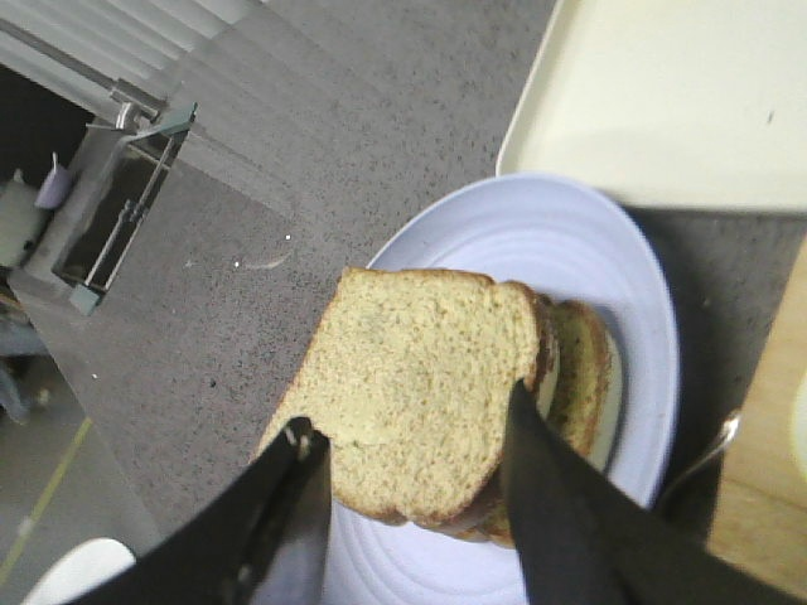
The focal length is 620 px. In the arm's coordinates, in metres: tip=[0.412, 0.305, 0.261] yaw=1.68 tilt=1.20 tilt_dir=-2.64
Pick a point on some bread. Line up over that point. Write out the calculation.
Bread: at (419, 353)
Spot straight below the gripper: (737, 584)
Error right in the image ≈ -0.078 m
Error up in the image ≈ 0.097 m
Image right, in the arm's axes = (cos(yaw), sin(yaw)) = (cos(1.68), sin(1.68)) = (-0.109, 0.994)
Image up, in the arm's axes = (-sin(yaw), cos(yaw)) = (-0.994, -0.109)
Move = error right × image right + error up × image up = -0.078 × (-0.109, 0.994) + 0.097 × (-0.994, -0.109) = (-0.088, -0.088) m
Target = tip + move = (0.412, 0.305) + (-0.088, -0.088) = (0.324, 0.217) m
Length of the move = √((-0.088)² + (-0.088)²) = 0.124 m
Lined up before moving (within 0.02 m)? 0.124 ≥ 0.02, so no
